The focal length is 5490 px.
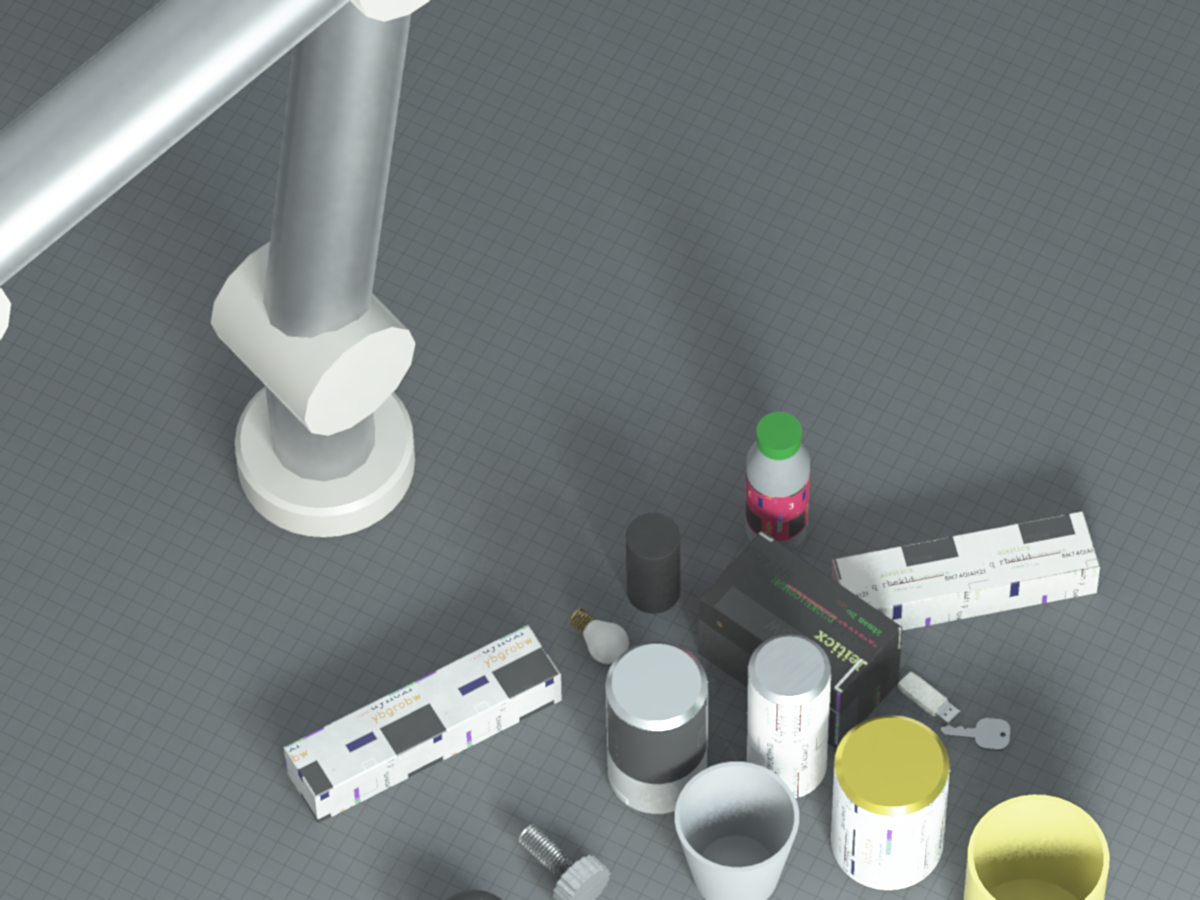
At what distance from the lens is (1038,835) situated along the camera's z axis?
3554 millimetres

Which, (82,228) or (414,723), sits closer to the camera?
(414,723)

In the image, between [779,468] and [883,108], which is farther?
[883,108]

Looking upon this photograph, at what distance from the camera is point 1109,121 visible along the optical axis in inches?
154.91

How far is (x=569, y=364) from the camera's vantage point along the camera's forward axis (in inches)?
150.81

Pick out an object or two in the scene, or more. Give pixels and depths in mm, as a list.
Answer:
- bottle (778,481): 3671 mm
- cup (736,830): 3622 mm

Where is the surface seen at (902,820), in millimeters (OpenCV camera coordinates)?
(194, 238, 3523)

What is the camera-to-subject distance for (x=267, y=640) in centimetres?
371.5

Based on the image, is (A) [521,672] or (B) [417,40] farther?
(B) [417,40]

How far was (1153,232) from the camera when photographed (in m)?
3.883

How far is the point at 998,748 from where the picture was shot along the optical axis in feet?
12.007

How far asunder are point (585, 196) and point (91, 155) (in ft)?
2.280

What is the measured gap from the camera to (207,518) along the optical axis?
3.767 m

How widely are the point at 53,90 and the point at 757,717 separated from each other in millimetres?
639

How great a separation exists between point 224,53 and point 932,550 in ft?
2.241

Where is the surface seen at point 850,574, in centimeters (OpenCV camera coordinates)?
(16.9, 8.4, 369.5)

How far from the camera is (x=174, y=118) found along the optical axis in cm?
329.3

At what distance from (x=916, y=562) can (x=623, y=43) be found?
1.650 ft
